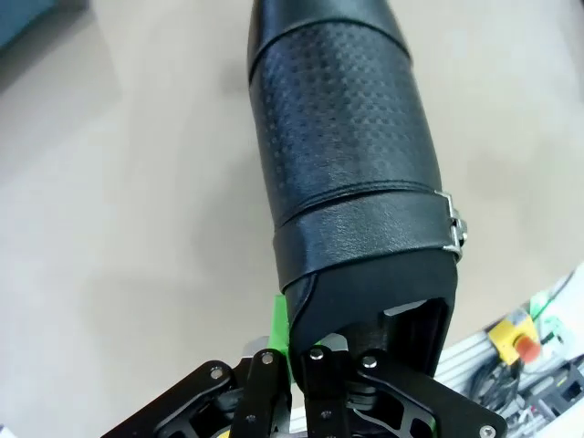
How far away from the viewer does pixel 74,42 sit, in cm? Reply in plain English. Pixel 74,42 has a depth from the camera of 18 cm.
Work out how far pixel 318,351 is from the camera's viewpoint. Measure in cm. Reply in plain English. Along the camera's viewing axis, pixel 318,351 is 11 cm out.
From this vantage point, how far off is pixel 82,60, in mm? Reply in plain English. The camera is separated from pixel 82,60 by 185 mm.
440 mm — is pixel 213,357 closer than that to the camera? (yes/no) Yes.
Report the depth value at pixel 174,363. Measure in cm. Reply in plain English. The depth of pixel 174,363 is 28 cm.
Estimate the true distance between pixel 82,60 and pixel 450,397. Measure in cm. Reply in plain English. The direct distance between pixel 82,60 and pixel 450,397 works out to 28 cm.
